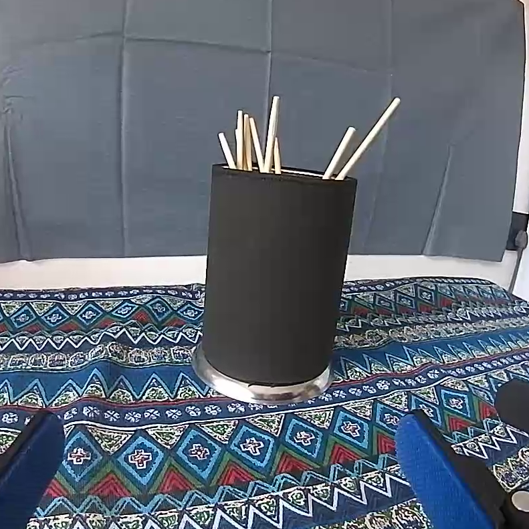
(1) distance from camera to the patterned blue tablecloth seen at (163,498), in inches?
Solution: 8.1 in
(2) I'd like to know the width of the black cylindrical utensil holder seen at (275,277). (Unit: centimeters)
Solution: 9.9 cm
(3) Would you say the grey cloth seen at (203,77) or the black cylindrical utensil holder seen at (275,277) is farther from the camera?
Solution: the grey cloth
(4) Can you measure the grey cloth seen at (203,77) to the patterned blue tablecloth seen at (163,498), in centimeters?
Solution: 50.8 cm
